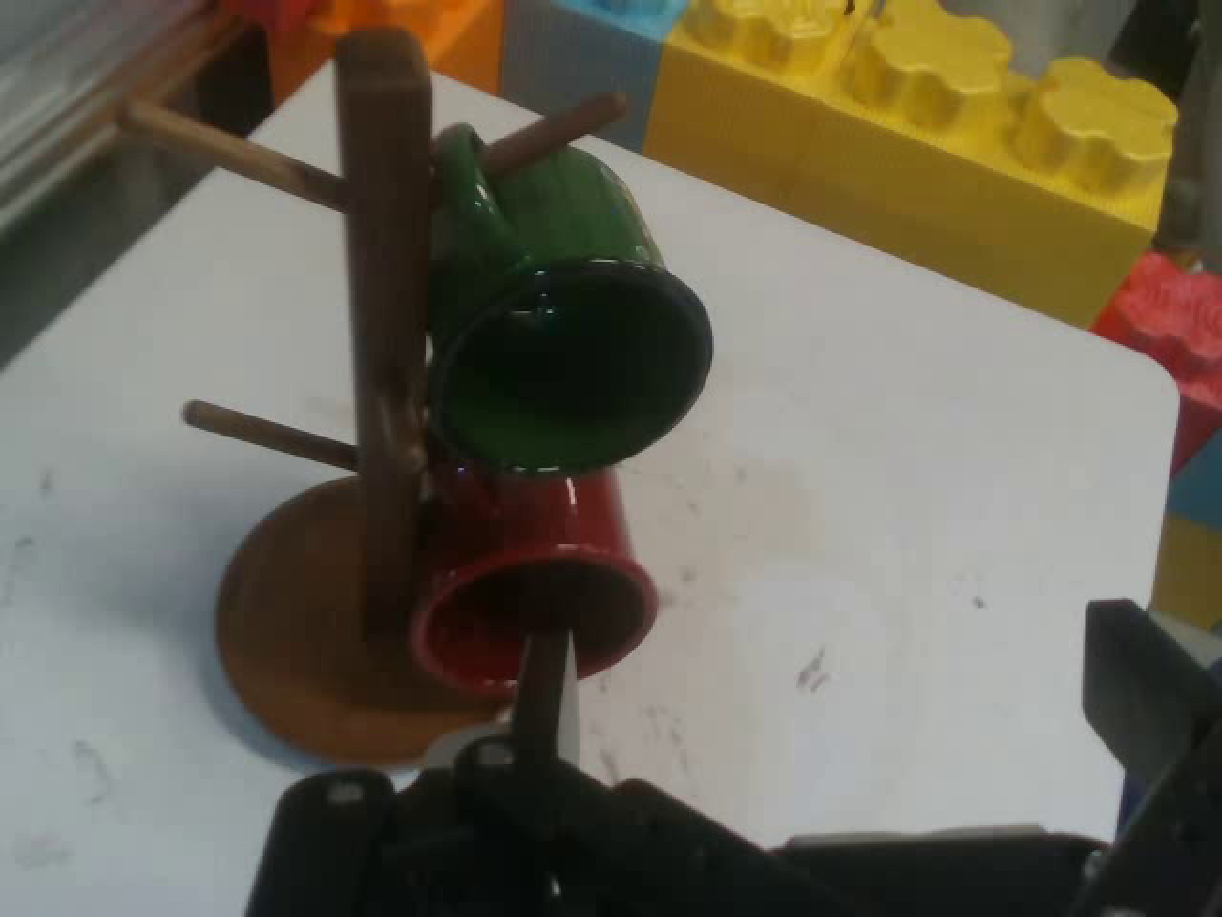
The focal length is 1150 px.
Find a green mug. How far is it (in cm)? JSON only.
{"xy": [569, 344], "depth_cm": 40.8}
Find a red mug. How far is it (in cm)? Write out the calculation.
Pixel: (524, 553)
Opposite edges: (421, 575), (656, 588)
Apparent span = sqrt((656 - 421)^2 + (588 - 575)^2) = 235 px
Actual span: about 8.9 cm
Depth = focal length * actual span / apparent span = 1150 * 8.9 / 235 = 43.6 cm
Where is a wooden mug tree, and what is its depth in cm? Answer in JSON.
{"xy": [316, 600], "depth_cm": 51.5}
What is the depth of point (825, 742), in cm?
52.8
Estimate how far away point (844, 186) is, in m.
1.04
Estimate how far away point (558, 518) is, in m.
0.43
